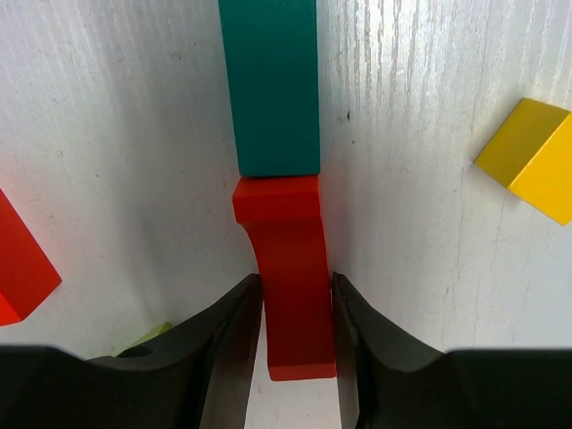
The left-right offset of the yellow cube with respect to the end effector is 7.3 cm right.
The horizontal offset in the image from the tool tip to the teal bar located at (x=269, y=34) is 0.5 cm left.
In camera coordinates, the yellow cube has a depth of 10.5 cm.
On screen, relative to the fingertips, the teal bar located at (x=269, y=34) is higher.
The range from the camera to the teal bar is 9.8 cm.
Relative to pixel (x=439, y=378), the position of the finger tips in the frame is higher.
